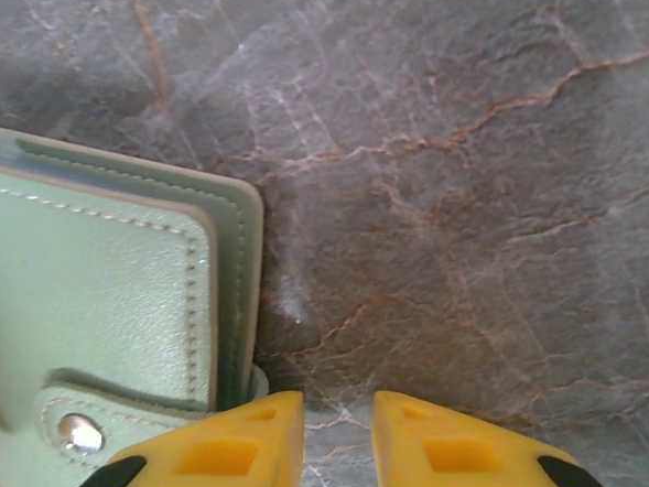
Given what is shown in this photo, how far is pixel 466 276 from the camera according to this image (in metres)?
0.07

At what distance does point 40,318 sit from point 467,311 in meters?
0.08

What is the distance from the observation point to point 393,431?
7.1cm

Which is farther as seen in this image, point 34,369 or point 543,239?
point 34,369

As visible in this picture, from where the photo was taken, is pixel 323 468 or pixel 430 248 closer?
pixel 430 248

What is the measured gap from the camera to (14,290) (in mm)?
82

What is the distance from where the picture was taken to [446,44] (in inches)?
2.45

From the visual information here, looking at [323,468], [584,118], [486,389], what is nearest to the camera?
[584,118]

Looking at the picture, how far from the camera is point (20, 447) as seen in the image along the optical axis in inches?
3.99

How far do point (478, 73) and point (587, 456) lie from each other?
2.83 inches

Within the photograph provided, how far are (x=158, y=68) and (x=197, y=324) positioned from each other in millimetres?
47

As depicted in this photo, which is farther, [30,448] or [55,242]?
[30,448]

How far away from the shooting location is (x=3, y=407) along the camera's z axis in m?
0.10

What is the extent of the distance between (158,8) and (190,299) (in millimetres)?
51

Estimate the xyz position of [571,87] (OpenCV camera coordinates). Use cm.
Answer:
(3.4, -2.2, 5.9)

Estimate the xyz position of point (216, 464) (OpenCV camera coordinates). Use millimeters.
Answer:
(-18, 37, 71)

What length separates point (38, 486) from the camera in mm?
105

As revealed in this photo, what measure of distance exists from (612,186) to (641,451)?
0.05m

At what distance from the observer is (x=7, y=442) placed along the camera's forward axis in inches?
4.03

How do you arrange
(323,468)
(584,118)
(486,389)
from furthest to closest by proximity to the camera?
(323,468), (486,389), (584,118)

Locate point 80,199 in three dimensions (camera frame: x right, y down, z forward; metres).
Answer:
(-0.039, -0.007, 0.071)

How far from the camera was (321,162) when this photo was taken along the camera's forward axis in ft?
0.25

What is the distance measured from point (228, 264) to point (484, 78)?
0.05m
